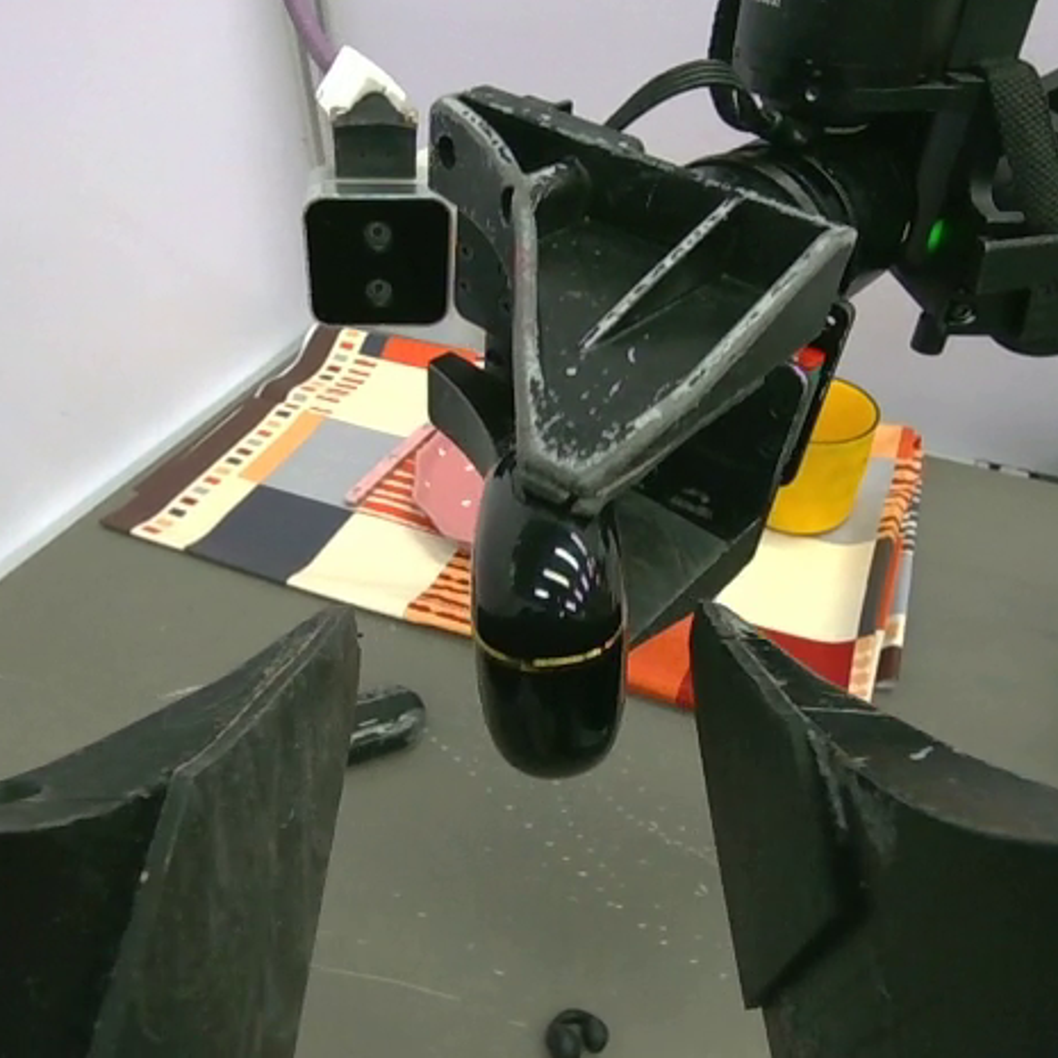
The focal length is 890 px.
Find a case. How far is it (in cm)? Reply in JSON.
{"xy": [549, 651], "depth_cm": 12.3}
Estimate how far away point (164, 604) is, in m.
0.61
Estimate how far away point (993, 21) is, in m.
0.22
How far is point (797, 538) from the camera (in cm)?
63.5
